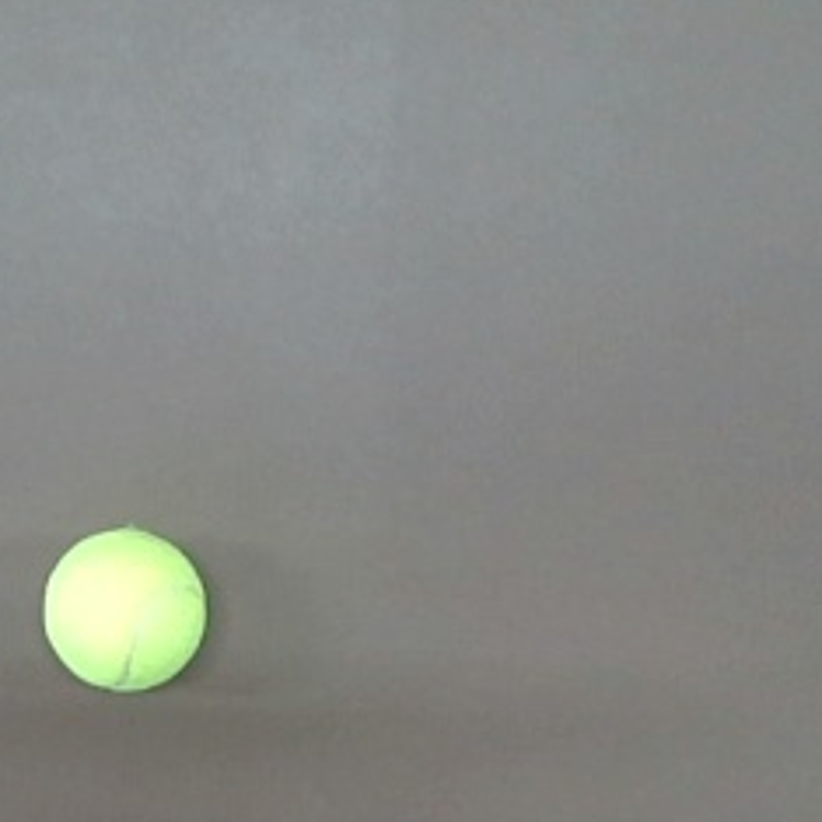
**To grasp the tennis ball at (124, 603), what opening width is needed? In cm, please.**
6.4 cm

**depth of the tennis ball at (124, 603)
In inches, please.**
20.9 in

